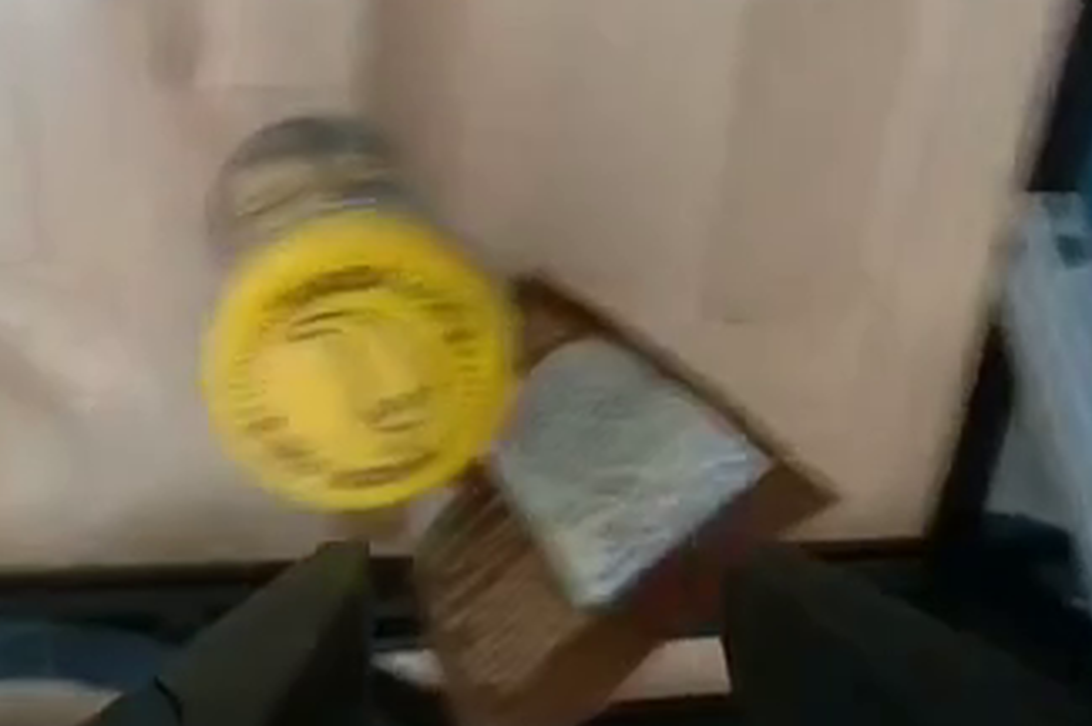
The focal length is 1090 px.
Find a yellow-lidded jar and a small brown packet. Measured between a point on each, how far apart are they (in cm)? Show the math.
Yellow-lidded jar: pixel (361, 337), depth ≈ 16.6 cm
Small brown packet: pixel (636, 489), depth ≈ 20.1 cm
Offset in the image plane ≈ 5.5 cm
Depth offset = 20.1 − 16.6 = 3.5 cm
Straight-line distance = √(offset in the image plane² + depth offset²) = √(5.5² + 3.5²) = 6.5 cm
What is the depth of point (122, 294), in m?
0.264
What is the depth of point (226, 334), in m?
0.165
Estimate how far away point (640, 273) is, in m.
0.289
